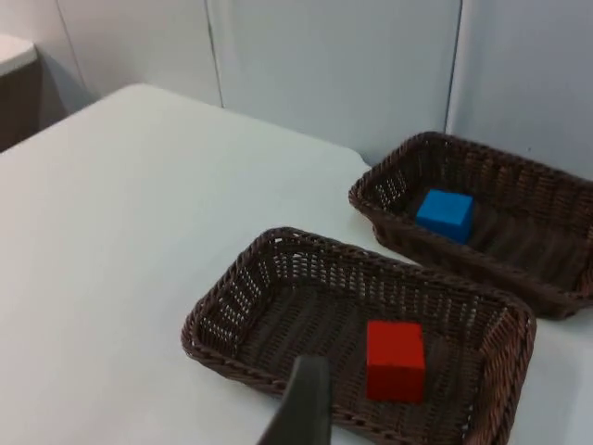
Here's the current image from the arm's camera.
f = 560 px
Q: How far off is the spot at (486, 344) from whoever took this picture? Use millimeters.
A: It's roughly 540 millimeters from the lens.
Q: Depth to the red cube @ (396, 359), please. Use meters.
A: Looks like 0.484 meters.
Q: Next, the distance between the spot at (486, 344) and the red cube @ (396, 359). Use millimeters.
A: approx 111 millimeters
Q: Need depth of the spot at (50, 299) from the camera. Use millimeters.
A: Its depth is about 647 millimeters.
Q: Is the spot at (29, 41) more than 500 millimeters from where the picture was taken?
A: Yep
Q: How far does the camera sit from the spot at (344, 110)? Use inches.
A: Roughly 32.2 inches from the viewpoint.
